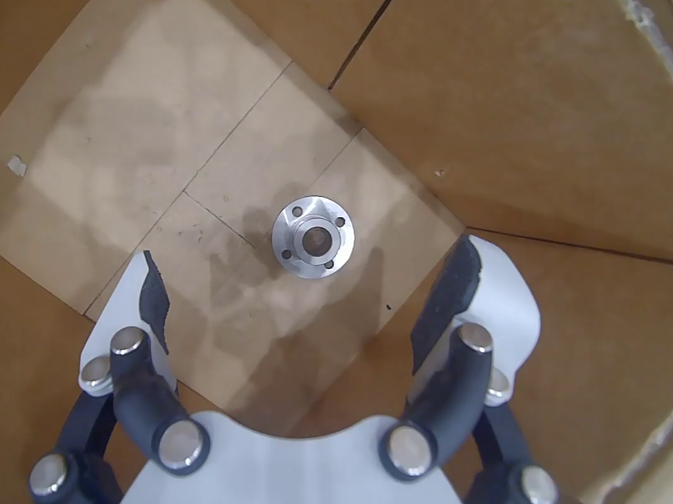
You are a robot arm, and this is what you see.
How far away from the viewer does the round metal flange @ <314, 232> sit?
20.4 centimetres
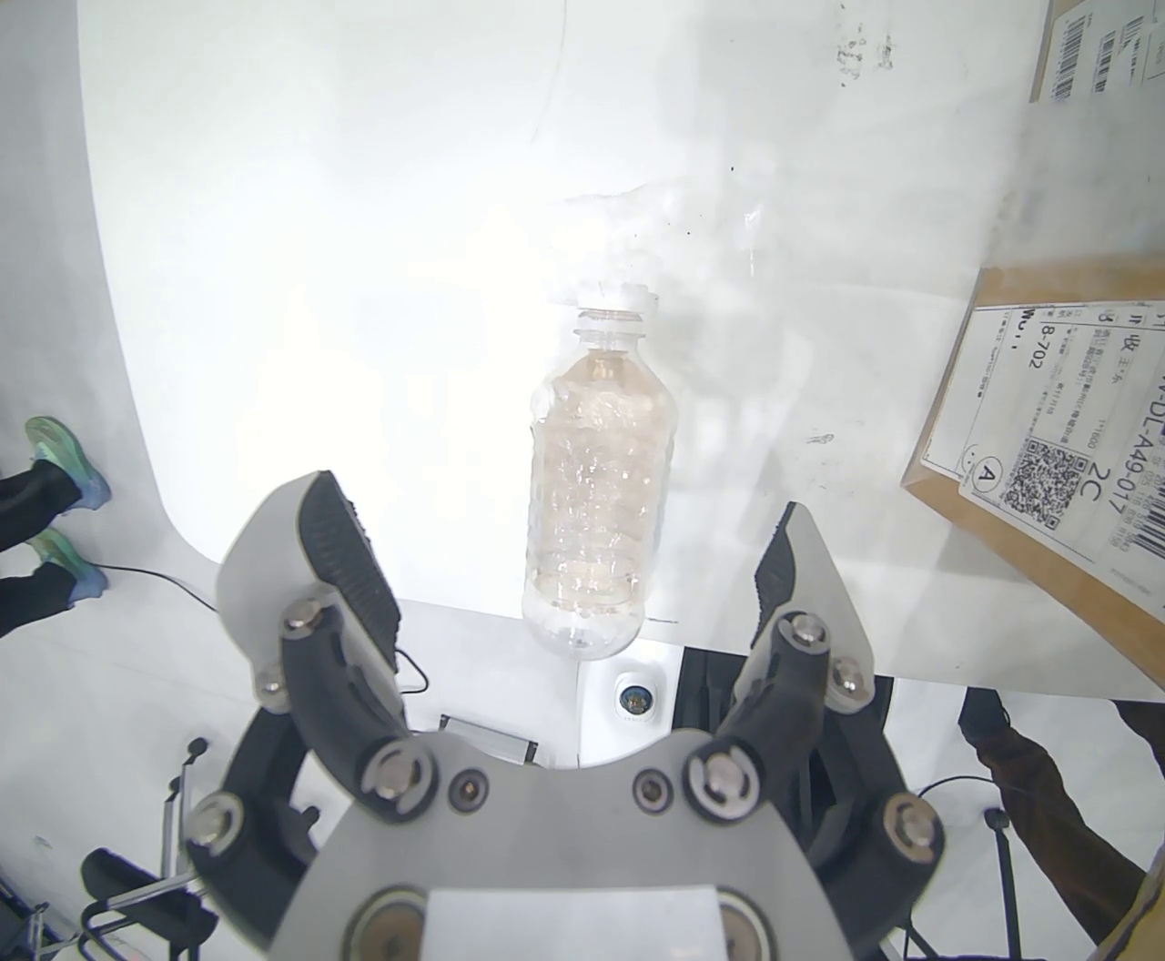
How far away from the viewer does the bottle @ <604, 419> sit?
18.1 centimetres
